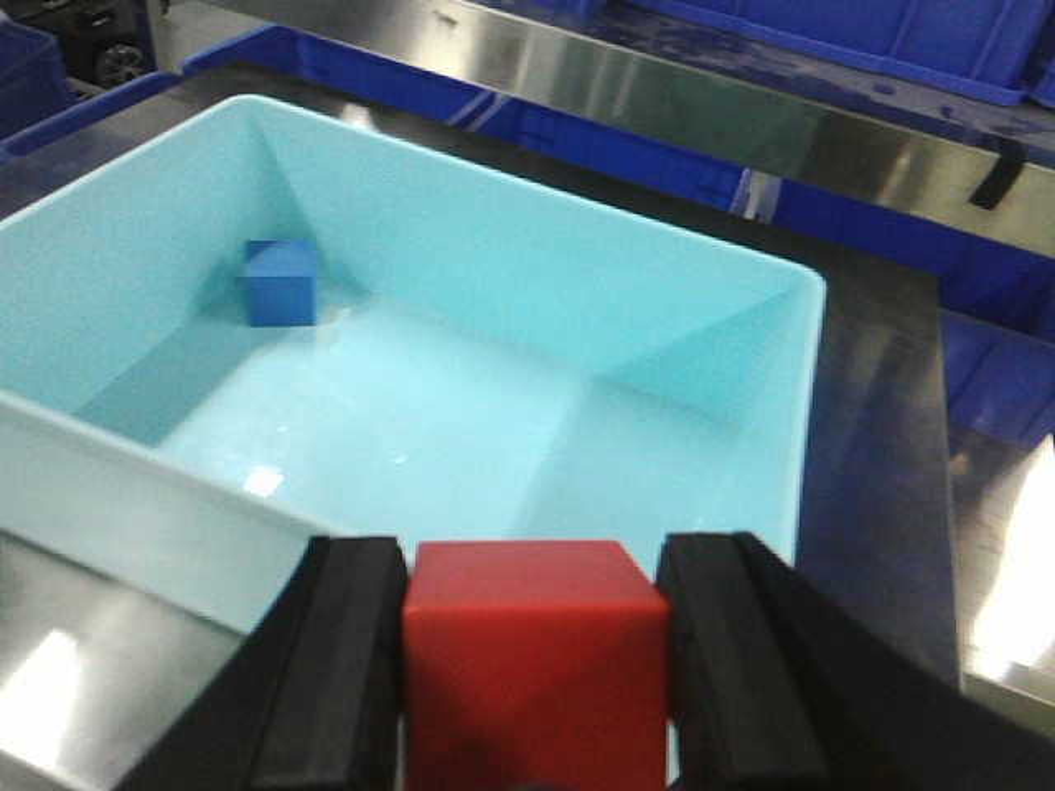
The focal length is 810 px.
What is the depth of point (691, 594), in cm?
9.8
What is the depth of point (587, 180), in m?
0.64
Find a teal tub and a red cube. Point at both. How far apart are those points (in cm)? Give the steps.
Teal tub: pixel (533, 361), depth: about 46.0 cm
Red cube: pixel (536, 638), depth: about 10.0 cm
Offset across the image: about 3.8 cm
Depth offset = 46.0 - 10.0 = 36.0 cm
Total distance = sqrt(offset across the image^2 + depth offset^2) = sqrt(3.8^2 + 36.0^2) = 36.2 cm
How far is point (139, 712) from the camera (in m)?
0.29
